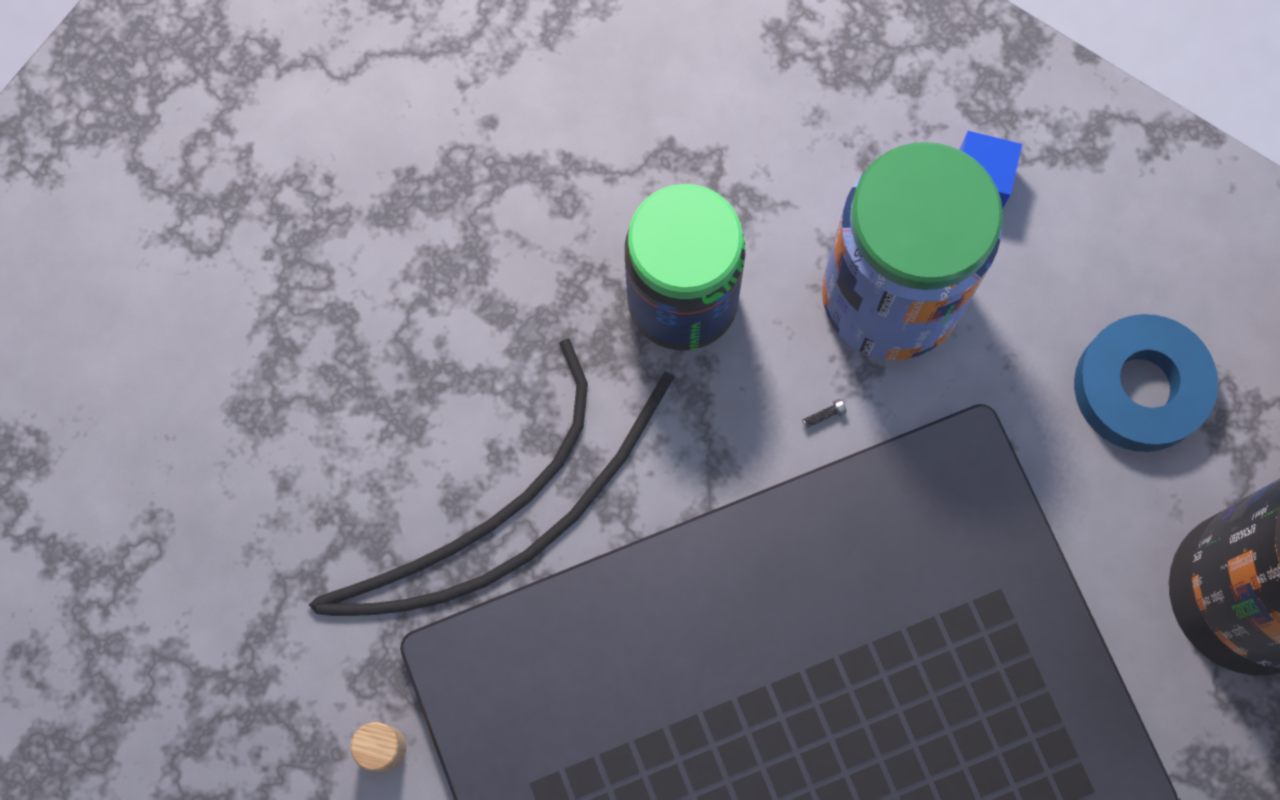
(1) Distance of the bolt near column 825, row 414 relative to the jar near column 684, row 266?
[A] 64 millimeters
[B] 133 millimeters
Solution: [B] 133 millimeters
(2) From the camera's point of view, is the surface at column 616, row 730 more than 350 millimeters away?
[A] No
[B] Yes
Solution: [B] Yes
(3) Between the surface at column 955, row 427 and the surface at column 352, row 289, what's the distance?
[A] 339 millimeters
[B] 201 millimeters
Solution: [A] 339 millimeters
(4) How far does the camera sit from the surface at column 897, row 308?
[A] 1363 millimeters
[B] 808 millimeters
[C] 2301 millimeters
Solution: [B] 808 millimeters
